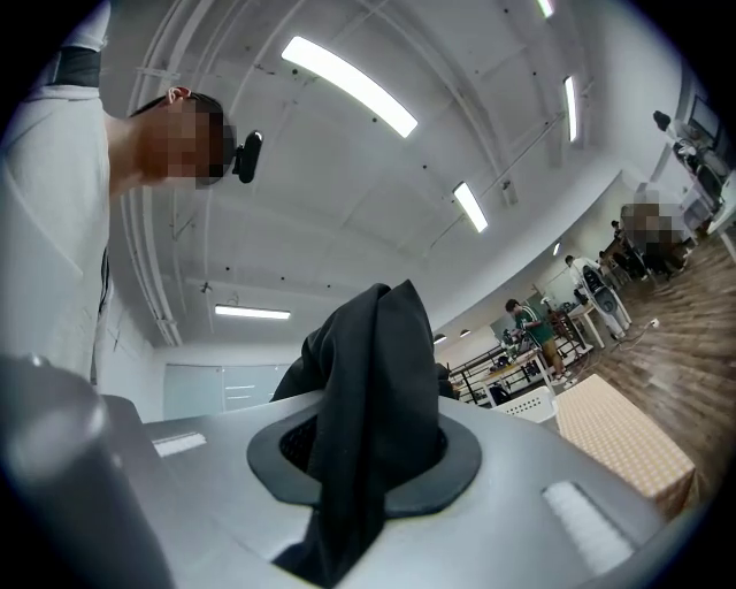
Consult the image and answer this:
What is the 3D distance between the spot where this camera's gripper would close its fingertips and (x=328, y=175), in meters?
2.637

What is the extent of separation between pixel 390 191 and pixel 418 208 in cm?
68.9

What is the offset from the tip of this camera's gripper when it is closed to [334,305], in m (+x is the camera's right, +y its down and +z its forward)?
(-0.930, 0.149, 4.432)

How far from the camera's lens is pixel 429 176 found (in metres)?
2.380

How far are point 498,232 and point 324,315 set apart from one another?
15.799 ft

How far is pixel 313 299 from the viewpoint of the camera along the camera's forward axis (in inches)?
159.82

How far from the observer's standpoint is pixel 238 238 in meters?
2.248

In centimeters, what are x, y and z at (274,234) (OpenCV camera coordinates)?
(-150.1, -100.7, 245.1)

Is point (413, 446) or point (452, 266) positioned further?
point (452, 266)

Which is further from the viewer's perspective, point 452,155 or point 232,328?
point 232,328

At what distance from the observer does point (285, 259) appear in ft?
9.563

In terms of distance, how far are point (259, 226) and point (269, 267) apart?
854 millimetres

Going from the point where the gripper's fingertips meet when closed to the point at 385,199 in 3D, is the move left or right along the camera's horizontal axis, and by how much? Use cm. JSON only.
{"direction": "right", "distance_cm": 27.3}

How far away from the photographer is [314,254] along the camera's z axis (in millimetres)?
3068

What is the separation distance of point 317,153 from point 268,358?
3729 millimetres

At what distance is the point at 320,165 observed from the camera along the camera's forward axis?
188.7cm

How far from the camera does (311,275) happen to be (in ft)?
11.296

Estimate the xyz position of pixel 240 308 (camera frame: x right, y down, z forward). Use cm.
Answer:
(-196.9, 16.9, 230.7)

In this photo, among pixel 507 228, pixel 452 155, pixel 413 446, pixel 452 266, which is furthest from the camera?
pixel 452 266

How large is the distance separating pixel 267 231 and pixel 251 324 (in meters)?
2.219

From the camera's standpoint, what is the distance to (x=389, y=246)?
3.494 m

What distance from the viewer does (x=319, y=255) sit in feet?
10.264

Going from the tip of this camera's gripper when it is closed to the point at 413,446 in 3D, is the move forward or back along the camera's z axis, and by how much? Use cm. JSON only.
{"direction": "back", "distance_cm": 2.0}

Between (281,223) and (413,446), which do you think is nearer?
(413,446)

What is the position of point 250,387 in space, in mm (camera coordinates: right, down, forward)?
(-2250, 1684, 2687)

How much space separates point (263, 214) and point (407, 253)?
2.948 metres

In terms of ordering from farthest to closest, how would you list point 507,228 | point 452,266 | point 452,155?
point 452,266 > point 507,228 > point 452,155
